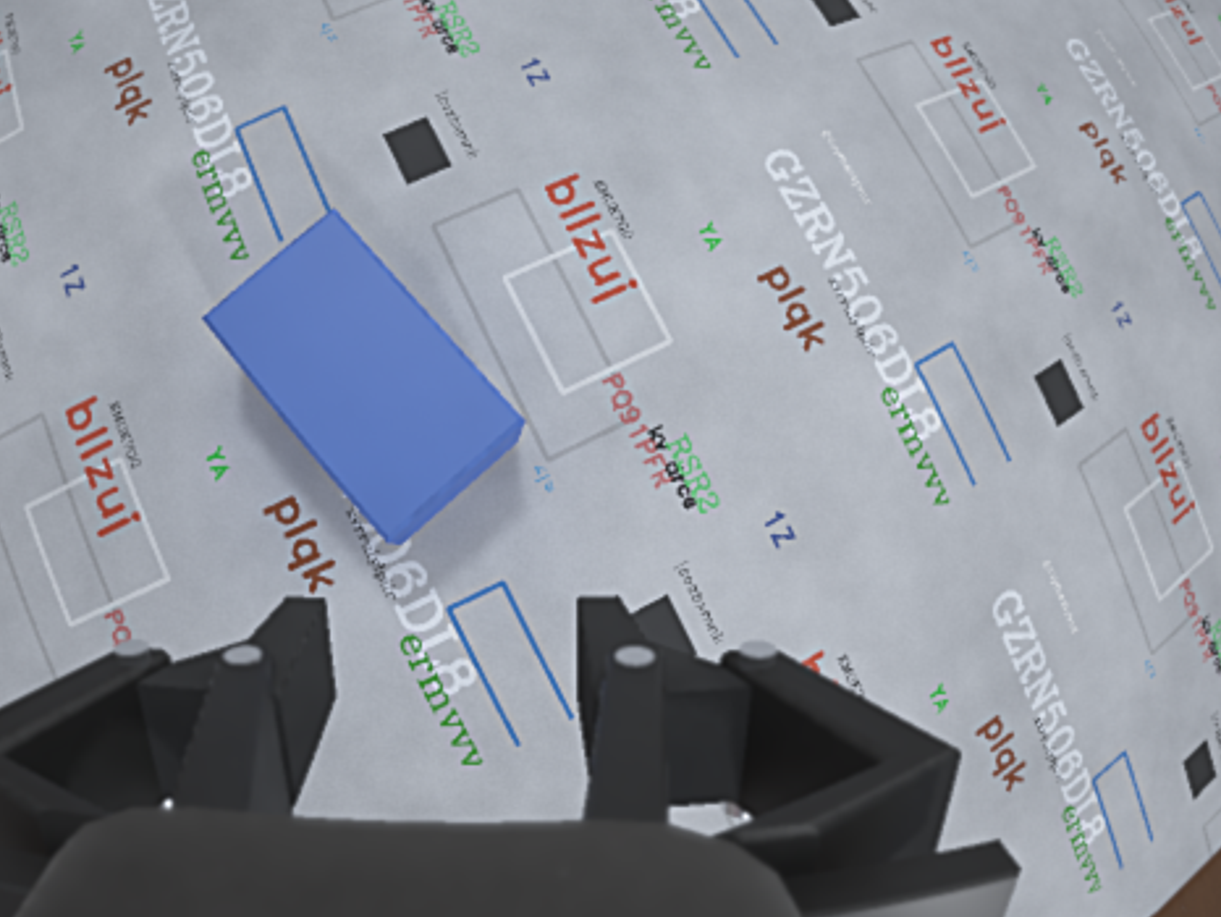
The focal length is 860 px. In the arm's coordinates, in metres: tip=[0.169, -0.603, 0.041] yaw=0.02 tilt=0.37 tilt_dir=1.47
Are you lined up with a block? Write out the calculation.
Block: at (365, 378)
Going straight down, the gripper lands at: (464, 602)
Gap right in the picture ≈ -0.025 m
Gap up in the picture ≈ 0.060 m
Picture right, in the arm's axes = (cos(yaw), sin(yaw)) = (cos(0.02), sin(0.02)) = (1.000, 0.020)
Picture up, in the arm's axes = (-sin(yaw), cos(yaw)) = (-0.020, 1.000)
Move = gap right × picture right + gap up × picture up = -0.025 × (1.000, 0.020) + 0.060 × (-0.020, 1.000) = (-0.026, 0.059) m
Target = tip + move = (0.169, -0.603) + (-0.026, 0.059) = (0.143, -0.544) m
Distance to move = √((-0.026)² + 0.059²) = 0.064 m
Lined up (within 0.02 m)? 0.064 ≥ 0.02, so no
